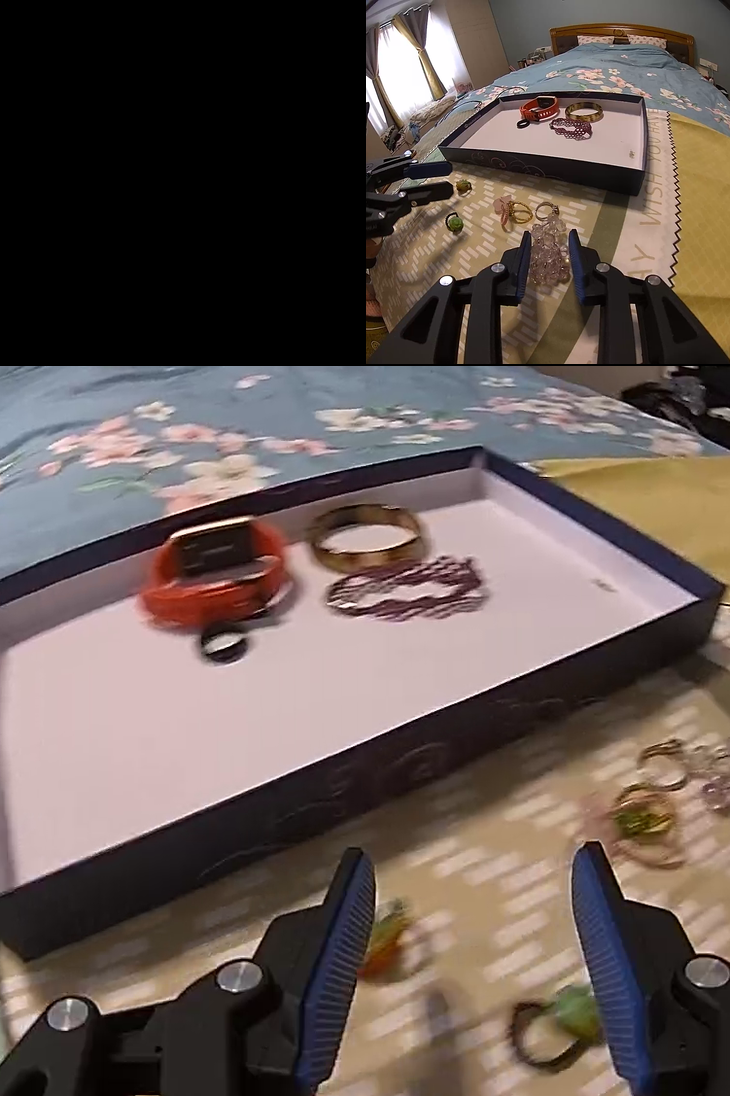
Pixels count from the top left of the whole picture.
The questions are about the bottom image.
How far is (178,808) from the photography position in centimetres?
18.9

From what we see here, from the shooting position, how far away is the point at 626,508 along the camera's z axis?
0.33 m

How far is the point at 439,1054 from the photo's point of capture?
131 mm

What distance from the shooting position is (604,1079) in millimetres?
120

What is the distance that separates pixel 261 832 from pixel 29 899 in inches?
2.72

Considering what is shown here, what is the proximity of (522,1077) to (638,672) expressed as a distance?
0.16 metres

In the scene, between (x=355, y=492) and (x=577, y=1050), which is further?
(x=355, y=492)

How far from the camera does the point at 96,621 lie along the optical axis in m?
0.27

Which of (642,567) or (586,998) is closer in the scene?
(586,998)

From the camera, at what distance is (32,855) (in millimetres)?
177

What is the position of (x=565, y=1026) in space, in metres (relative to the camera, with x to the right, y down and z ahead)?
(0.048, 0.075, 0.131)

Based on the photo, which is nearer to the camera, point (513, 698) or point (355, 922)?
point (355, 922)

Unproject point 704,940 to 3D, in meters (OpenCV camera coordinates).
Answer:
(0.093, 0.061, 0.143)

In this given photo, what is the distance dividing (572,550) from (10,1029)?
32.2cm

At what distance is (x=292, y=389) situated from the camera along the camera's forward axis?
3.038 ft

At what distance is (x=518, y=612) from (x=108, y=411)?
2.579 ft

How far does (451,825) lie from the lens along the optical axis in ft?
0.59
